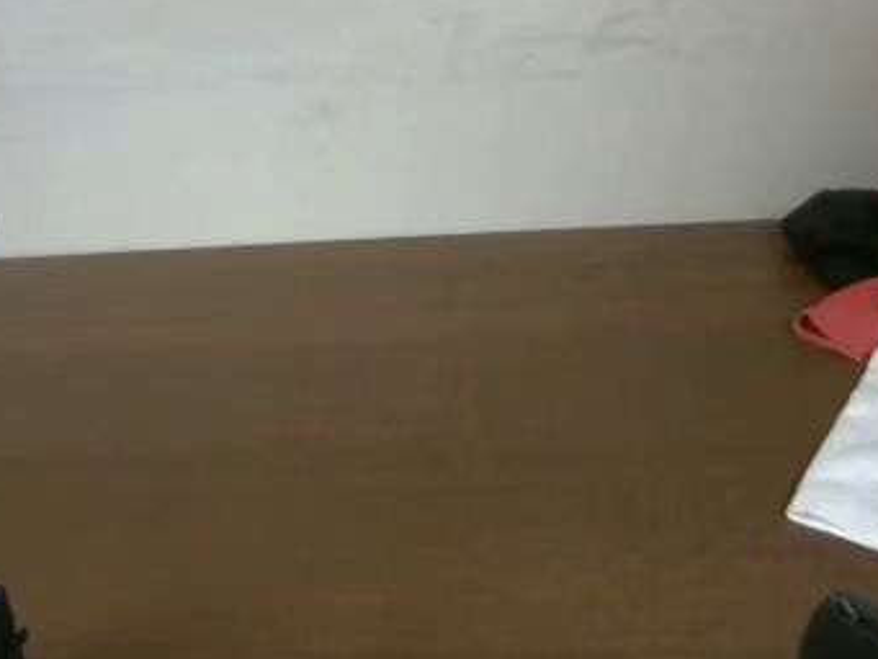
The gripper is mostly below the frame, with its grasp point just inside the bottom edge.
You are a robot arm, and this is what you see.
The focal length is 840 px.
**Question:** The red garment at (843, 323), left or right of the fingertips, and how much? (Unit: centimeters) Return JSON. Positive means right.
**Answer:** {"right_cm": 23.7}

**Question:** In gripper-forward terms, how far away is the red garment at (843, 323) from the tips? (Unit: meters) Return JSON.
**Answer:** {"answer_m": 0.348}

